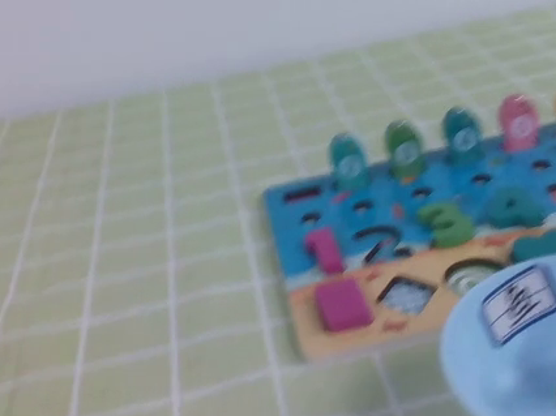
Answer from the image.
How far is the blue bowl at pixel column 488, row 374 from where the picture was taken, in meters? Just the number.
0.330
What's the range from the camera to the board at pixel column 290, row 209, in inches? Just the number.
19.7
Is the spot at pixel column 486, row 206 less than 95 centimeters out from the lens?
Yep
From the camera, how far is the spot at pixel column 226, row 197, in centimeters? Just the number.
54.1
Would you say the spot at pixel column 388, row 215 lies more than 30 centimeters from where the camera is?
Yep
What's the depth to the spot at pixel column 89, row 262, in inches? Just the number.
19.7
